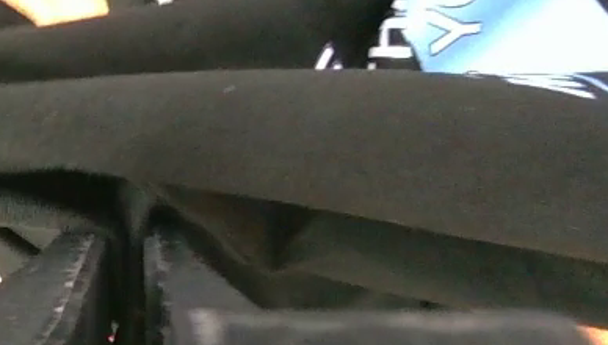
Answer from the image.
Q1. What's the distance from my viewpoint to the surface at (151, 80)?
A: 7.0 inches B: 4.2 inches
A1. B

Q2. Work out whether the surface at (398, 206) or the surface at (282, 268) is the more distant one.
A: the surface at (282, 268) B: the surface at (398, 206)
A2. A

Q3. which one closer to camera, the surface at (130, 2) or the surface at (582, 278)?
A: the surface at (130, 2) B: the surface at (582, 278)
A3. B

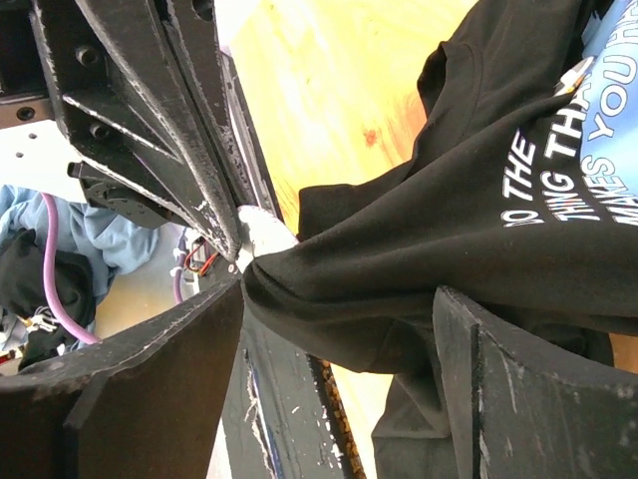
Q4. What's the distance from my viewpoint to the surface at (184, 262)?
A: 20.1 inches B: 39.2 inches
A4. A

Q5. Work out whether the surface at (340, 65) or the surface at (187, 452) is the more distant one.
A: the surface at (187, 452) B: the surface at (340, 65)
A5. B

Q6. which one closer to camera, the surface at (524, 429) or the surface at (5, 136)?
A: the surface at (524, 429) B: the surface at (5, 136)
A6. A

